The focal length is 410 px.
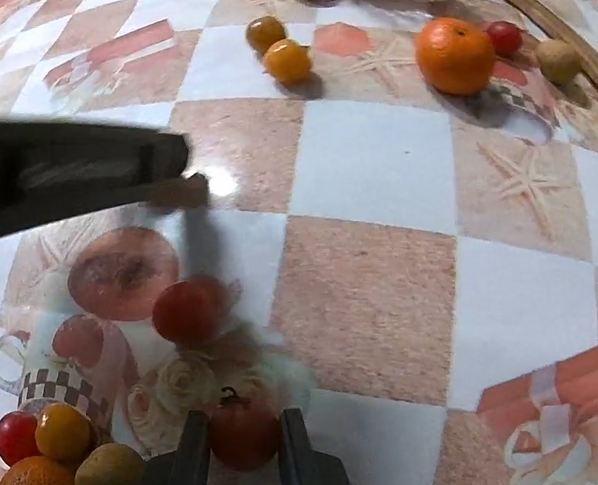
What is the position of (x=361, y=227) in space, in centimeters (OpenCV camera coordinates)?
(2.4, -0.6, 15.3)

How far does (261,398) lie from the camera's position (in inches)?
5.08

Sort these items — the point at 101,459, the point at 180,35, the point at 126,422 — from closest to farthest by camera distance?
the point at 101,459
the point at 126,422
the point at 180,35

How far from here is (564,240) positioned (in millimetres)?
145

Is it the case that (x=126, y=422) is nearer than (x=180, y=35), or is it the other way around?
(x=126, y=422)

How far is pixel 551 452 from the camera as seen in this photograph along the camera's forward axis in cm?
11.1

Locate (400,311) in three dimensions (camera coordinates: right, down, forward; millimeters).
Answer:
(36, 23, 138)

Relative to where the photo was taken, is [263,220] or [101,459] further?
[263,220]

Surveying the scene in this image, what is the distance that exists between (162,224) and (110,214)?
0.093 ft

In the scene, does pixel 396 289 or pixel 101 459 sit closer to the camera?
pixel 101 459

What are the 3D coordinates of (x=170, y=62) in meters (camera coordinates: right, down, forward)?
(-0.067, -0.105, 0.207)

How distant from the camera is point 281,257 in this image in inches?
5.92

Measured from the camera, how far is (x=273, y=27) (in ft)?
0.61

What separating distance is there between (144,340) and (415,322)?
100 mm

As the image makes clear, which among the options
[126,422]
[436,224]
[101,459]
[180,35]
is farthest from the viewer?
[180,35]

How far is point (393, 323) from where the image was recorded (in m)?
0.14

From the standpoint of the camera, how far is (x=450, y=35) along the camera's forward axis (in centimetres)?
15.6

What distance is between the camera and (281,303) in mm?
143

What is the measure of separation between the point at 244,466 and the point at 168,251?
0.289ft

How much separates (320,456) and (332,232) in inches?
3.31

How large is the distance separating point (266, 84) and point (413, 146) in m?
0.08

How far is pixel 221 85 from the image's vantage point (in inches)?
7.60

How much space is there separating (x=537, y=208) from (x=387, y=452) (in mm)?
115
